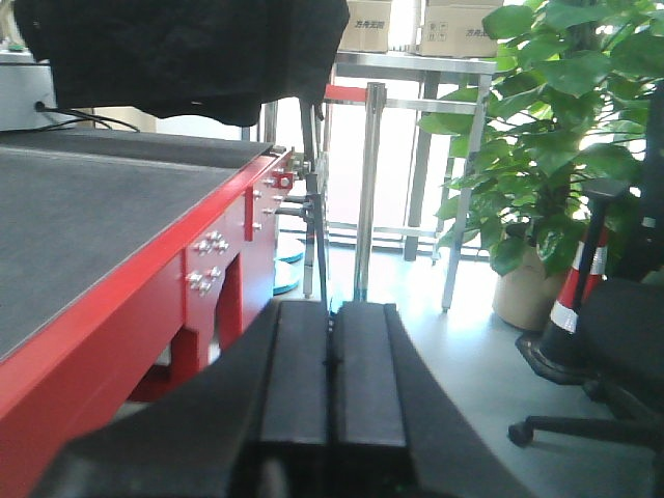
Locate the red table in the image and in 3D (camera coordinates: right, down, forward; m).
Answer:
[105,239], at (-0.208, 0.014, 0.490)

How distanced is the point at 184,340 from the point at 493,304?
168.2 centimetres

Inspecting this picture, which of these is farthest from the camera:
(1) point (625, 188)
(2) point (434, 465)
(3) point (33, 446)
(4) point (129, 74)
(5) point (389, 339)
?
(1) point (625, 188)

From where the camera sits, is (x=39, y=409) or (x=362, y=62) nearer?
(x=39, y=409)

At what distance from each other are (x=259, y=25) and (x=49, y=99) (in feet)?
1.645

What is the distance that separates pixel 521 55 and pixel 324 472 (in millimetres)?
1743

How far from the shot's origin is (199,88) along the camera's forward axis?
842 millimetres

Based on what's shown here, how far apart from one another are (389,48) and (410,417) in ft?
6.123

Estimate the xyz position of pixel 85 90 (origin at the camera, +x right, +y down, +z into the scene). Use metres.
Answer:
(-0.393, -0.221, 0.848)

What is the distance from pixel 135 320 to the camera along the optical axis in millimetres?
402

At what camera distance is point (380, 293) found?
216.3 cm

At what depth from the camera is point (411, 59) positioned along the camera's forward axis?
1687 mm

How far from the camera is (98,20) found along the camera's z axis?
810 millimetres

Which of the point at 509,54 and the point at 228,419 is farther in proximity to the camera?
the point at 509,54

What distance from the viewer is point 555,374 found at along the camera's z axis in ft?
5.314

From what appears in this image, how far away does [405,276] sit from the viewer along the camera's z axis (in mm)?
2346

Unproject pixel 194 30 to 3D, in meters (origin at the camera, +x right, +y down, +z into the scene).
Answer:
(-0.202, -0.305, 0.806)

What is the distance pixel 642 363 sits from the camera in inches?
37.10
